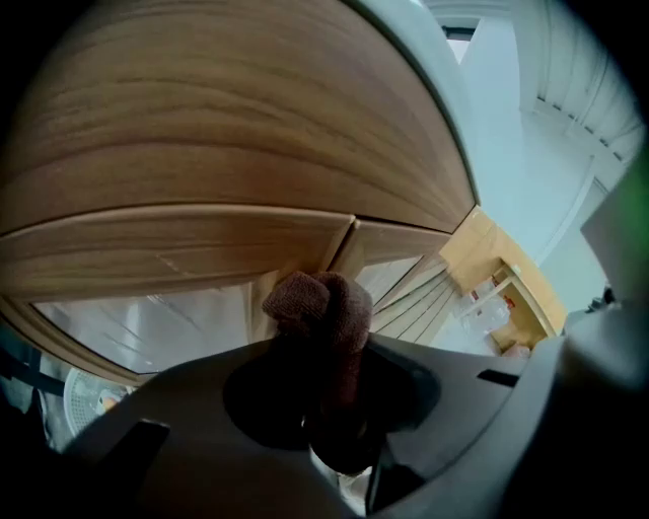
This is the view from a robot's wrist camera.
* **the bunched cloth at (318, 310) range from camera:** 8.1 centimeters
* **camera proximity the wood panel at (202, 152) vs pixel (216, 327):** The wood panel at (202, 152)
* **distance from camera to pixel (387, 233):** 11.1 centimeters
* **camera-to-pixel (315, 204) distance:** 6.2 centimeters
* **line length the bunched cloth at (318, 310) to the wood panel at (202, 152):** 8.2 centimeters
